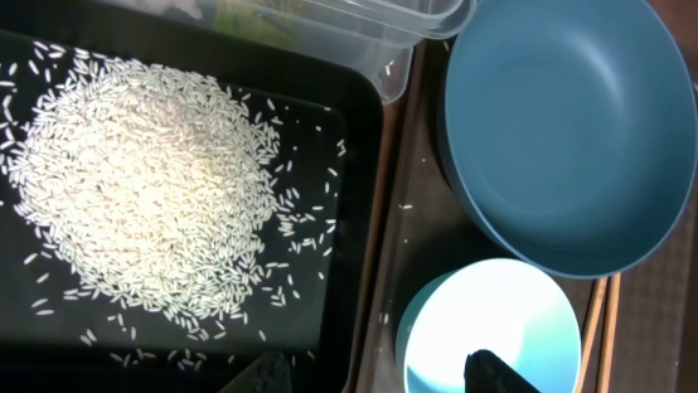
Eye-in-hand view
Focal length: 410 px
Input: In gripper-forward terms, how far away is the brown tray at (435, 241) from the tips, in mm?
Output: roughly 176 mm
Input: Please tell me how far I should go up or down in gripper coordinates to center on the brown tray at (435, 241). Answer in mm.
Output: 59 mm down
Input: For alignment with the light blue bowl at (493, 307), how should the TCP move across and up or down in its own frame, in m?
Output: 0.083 m to the right, then 0.103 m down
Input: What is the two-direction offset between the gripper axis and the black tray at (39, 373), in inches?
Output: 6.8 in to the left, then 3.4 in down
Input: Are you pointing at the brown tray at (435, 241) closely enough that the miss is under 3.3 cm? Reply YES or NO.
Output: NO
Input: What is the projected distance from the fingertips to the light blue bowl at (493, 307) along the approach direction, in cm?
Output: roughly 16.0 cm
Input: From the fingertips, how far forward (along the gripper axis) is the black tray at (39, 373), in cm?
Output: roughly 8.2 cm
